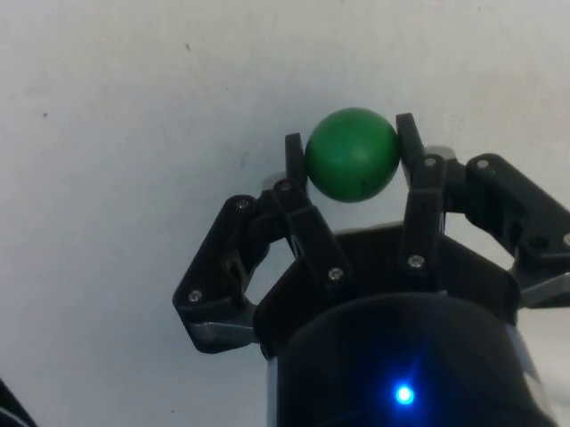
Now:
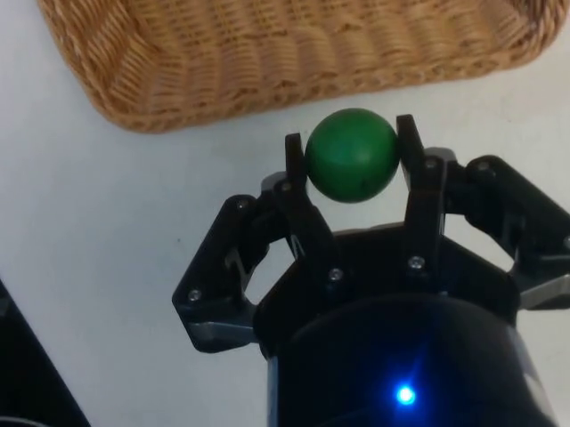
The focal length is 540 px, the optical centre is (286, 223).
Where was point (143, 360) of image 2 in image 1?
[43, 297]
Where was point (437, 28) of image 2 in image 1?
out of view
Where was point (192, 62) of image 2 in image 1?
out of view
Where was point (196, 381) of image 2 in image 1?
[113, 323]
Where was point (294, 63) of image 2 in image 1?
out of view
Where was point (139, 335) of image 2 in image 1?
[29, 262]
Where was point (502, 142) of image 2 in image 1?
out of view
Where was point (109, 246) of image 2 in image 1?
out of view
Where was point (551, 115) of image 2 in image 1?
out of view
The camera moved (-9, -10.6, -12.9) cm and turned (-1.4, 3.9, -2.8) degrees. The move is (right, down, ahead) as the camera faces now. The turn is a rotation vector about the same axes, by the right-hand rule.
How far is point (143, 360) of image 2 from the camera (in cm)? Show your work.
Same point in image 1: (43, 297)
Lens distortion: small
Without the rotation = (43, 297) rotated by (1.4, -3.9, 2.8) degrees = (-5, 273)
Disparity in x = -5 - 143 = -148 px
Pixels from centre = -5 - 286 = -291 px
Depth = (focal length * move right - pixels from centre * move ahead) / disparity = (540 * (-9) - (-291) * (-12.9)) / (-148) = (-4860 - 3753.9) / (-148) = -8613.9 / (-148) = 58.2 cm
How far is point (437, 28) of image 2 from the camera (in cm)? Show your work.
Same point in image 1: out of view, so can't triangulate
Depth ~ 34.5 cm
